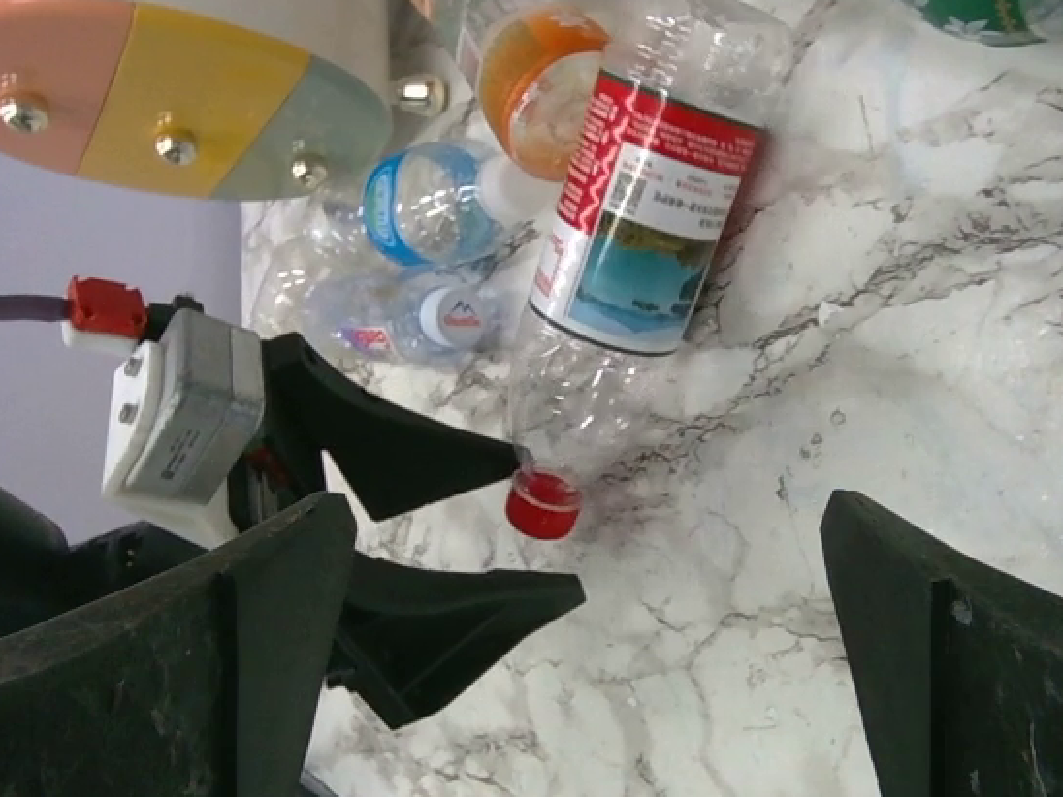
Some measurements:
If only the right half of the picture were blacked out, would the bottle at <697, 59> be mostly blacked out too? Yes.
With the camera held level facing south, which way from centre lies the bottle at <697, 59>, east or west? West.
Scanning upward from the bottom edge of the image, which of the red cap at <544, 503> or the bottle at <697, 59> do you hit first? The red cap.
